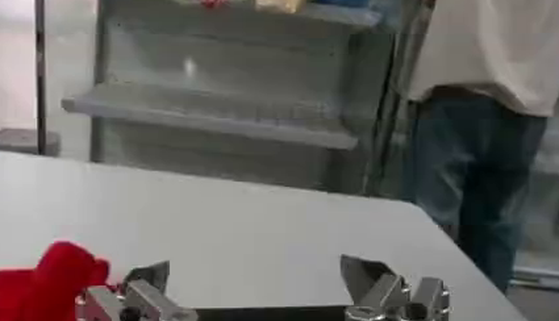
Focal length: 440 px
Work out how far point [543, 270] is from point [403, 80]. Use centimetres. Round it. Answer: 79 cm or so.
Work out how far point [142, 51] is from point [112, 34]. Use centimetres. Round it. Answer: 12 cm or so.
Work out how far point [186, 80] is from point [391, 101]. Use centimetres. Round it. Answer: 79 cm or so.
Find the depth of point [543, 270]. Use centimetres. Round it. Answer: Around 142 cm.
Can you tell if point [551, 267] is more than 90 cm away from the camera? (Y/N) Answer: Y
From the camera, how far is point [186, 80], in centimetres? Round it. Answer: Close to 163 cm.
